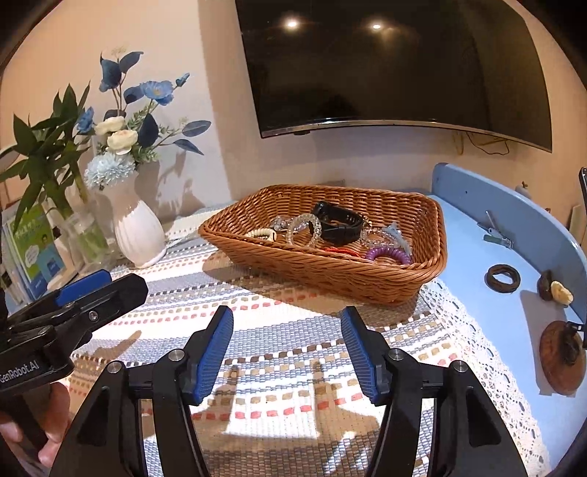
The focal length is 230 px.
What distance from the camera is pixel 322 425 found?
0.405ft

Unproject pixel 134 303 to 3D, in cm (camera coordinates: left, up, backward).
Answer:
(8.5, -2.9, -10.1)

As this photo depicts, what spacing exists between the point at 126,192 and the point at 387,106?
1.487 feet

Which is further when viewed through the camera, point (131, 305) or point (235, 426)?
point (235, 426)

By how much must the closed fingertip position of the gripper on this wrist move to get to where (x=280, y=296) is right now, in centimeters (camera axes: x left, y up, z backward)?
(1.1, -1.4, -11.9)

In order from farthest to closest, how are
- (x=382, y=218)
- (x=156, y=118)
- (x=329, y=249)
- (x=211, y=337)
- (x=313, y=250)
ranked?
(x=156, y=118) → (x=382, y=218) → (x=329, y=249) → (x=313, y=250) → (x=211, y=337)

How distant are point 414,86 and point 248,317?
0.433 meters

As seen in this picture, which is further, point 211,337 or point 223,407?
point 223,407

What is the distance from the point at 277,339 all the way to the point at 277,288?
0.073m

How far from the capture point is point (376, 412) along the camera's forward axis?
12.2 centimetres

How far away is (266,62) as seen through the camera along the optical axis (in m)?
0.245

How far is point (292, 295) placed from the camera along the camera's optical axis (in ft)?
0.812

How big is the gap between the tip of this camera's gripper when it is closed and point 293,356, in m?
0.074

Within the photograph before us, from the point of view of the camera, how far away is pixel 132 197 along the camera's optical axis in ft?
1.037

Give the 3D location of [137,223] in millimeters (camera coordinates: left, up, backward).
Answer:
(259, 47, -321)

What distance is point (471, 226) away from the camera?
295 mm

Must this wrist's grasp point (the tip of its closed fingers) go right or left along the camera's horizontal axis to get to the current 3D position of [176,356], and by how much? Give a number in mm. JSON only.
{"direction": "left", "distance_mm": 44}

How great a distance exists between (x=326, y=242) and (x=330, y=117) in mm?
192

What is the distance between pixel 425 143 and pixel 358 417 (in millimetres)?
540

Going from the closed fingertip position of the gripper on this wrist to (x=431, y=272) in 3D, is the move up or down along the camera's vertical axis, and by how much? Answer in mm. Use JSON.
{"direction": "up", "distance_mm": 21}

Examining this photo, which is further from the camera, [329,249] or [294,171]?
[294,171]

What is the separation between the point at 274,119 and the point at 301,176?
16.6 cm

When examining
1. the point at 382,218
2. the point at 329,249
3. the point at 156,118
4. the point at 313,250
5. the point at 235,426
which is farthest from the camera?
the point at 156,118

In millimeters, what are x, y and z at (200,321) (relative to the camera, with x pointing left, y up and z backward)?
(100, -80, -232)

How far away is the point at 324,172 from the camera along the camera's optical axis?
447 millimetres

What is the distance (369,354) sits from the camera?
77 millimetres

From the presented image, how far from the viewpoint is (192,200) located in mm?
453
